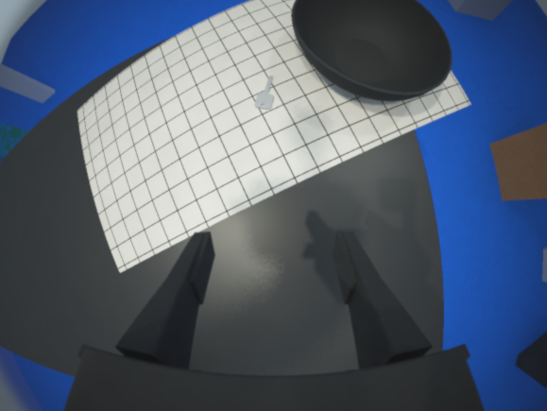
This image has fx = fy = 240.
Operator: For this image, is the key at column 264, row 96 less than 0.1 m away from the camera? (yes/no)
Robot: No.
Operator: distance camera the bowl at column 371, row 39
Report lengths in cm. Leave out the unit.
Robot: 27.5
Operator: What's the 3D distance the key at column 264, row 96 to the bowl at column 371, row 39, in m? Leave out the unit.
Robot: 0.187
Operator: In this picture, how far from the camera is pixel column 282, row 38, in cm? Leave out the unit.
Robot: 29.3
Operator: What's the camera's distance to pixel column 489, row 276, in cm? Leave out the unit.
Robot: 109.4
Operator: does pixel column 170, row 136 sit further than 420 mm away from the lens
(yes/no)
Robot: No.
